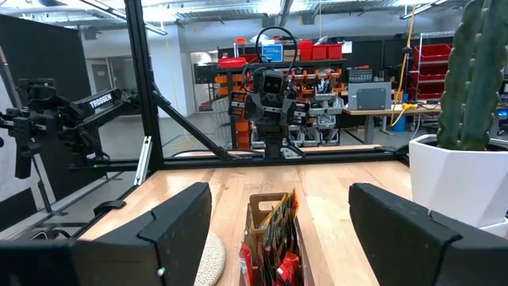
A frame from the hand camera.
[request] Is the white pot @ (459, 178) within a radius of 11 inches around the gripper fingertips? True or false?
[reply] False.
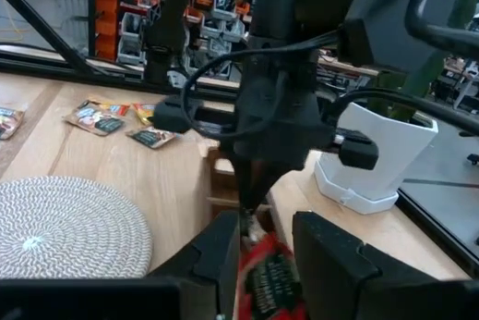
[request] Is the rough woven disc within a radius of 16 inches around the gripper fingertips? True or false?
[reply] True.
